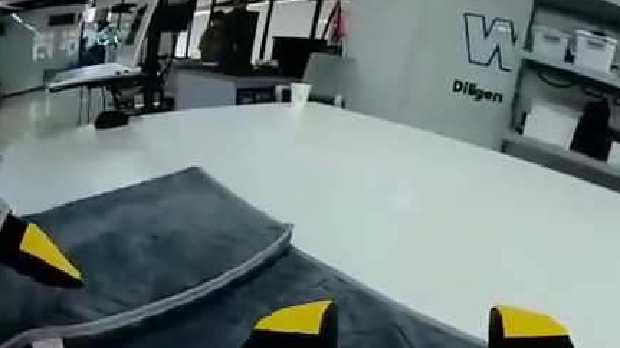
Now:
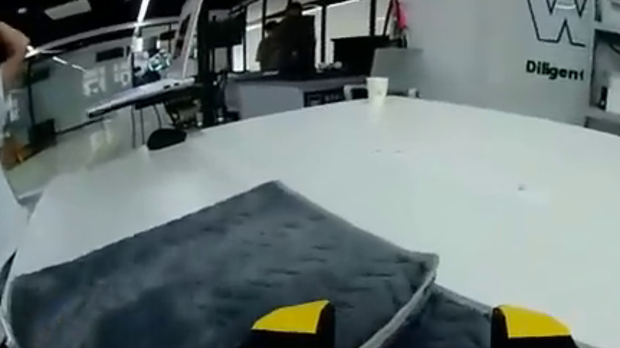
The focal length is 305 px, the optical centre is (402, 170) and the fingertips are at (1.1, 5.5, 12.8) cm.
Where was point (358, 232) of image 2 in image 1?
[251, 208]
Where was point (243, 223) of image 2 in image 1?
[172, 194]
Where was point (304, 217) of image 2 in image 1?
[215, 194]
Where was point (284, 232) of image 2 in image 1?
[200, 203]
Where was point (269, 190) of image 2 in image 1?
[192, 173]
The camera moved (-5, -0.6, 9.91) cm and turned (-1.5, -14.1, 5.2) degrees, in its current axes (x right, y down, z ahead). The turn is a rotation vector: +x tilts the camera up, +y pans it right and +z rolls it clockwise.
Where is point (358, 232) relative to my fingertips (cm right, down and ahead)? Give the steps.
Match in image 1: (251, 208)
Lens distortion: too large to triangulate
Depth ≈ 24.7 cm
Right of the camera = (x − centre x) × depth / focal length = (358 − 402) × 24.7 / 305 = -3.6 cm
Down from the camera = (y − centre y) × depth / focal length = (232 − 170) × 24.7 / 305 = 5.0 cm
Offset = (right, down, depth) − fingertips = (-3.6, 5.0, 24.7) − (1.1, 5.5, 12.8) = (-4.7, -0.5, 11.9) cm
Between the fingers? no
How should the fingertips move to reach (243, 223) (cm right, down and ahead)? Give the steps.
Match in image 1: (172, 194)
Lens distortion: too large to triangulate
Depth ≈ 25.2 cm
Right of the camera ≈ -14.7 cm
Down from the camera ≈ 4.9 cm
Offset = (right, down, depth) − fingertips = (-14.7, 4.9, 25.2) − (1.1, 5.5, 12.8) = (-15.8, -0.6, 12.4) cm
Between the fingers? no
